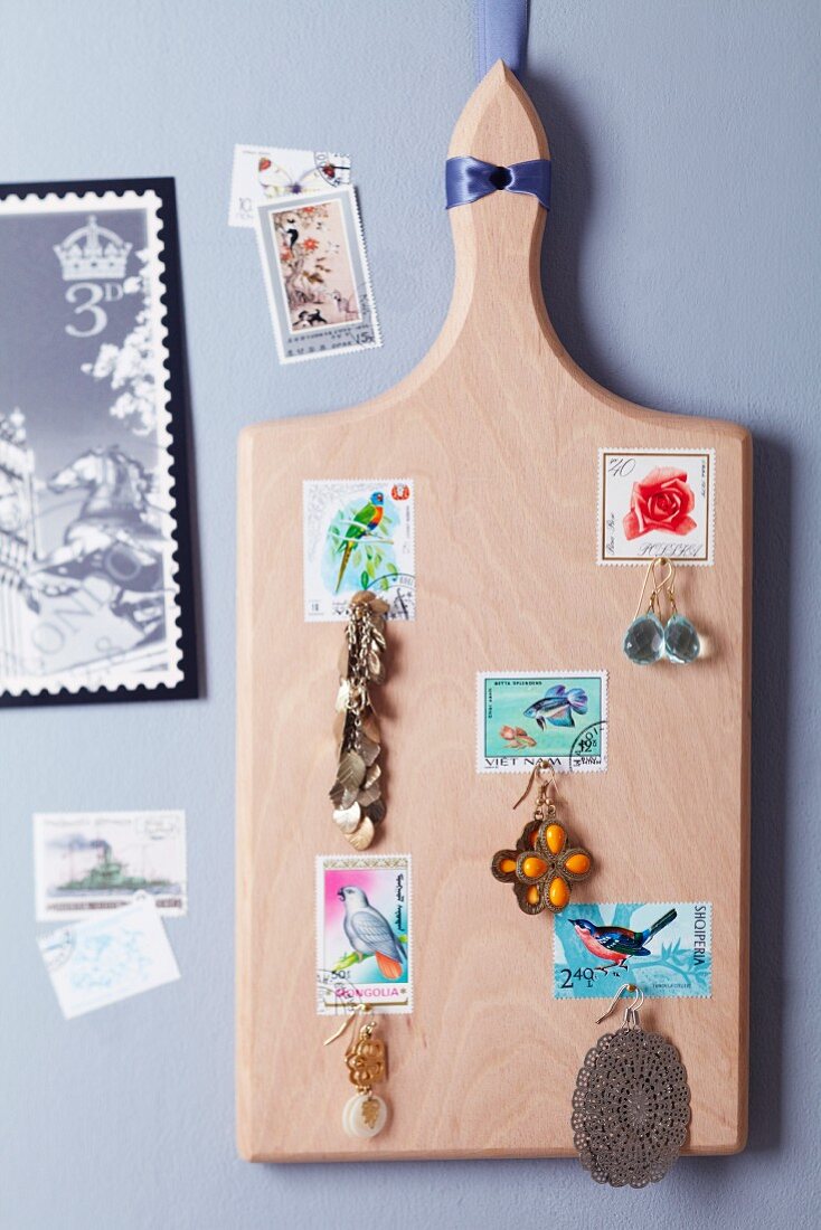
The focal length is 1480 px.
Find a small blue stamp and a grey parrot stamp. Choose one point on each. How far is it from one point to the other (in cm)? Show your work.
Small blue stamp: at (634, 949), depth ≈ 43.4 cm
Grey parrot stamp: at (364, 933), depth ≈ 43.0 cm
Offset in the image plane ≈ 8.0 cm
Depth offset = 43.4 - 43.0 = 0.4 cm
Total distance = √(offset in the image plane² + depth offset²) = √(8.0² + 0.4²) = 8.0 cm
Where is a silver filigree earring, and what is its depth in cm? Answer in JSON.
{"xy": [629, 1104], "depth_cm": 42.9}
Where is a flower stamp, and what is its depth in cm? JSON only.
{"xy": [317, 274], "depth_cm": 43.8}
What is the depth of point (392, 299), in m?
0.441
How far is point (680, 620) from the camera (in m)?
0.426
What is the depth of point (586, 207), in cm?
44.3
